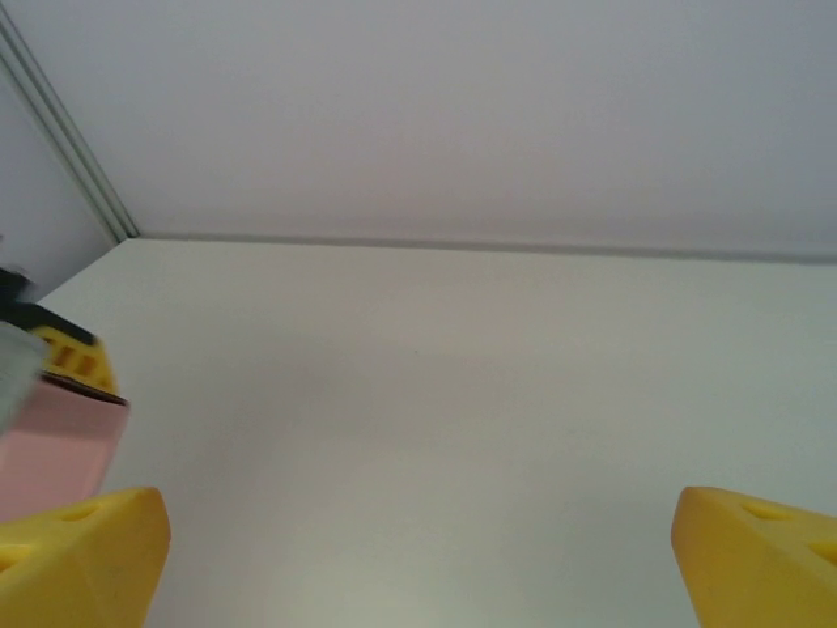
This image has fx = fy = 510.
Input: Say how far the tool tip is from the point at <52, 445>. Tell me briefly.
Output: 21.2 cm.
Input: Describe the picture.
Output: Two yellow gripper fingers frame a mostly bare, pale surface with a plain light wall behind it, and a few blurry objects, including something pink, sit at the left edge.
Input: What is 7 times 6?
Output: 7 times 6 is 42.
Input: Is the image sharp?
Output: No, it's rather soft, and the objects at the left edge are blurry.
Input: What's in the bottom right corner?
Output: a yellow gripper finger
